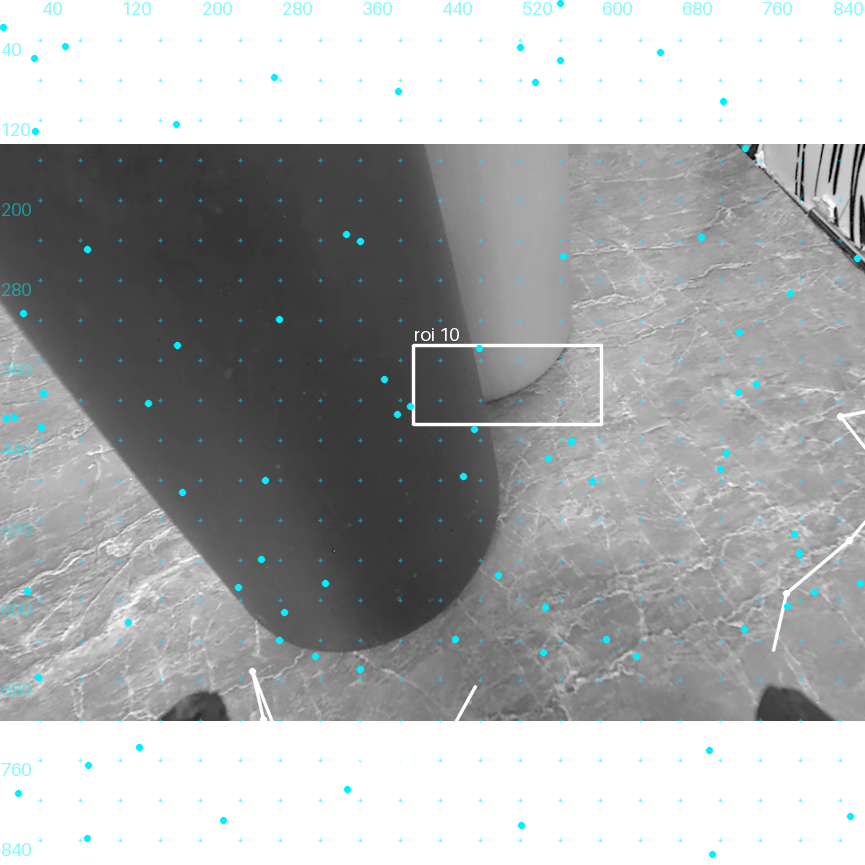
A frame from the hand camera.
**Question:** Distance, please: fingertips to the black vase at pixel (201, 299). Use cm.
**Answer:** 8.3

